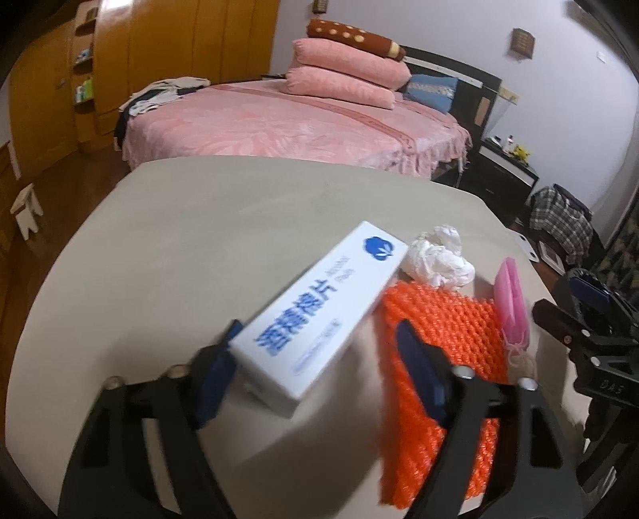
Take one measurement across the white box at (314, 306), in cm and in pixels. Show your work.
True size ≈ 3.1 cm
Edges: (290, 286), (350, 335)
Size in pixels = √((350 - 290)² + (335 - 286)²) = 77 px
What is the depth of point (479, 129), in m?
1.456
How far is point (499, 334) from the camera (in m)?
0.140
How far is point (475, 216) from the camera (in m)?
0.305
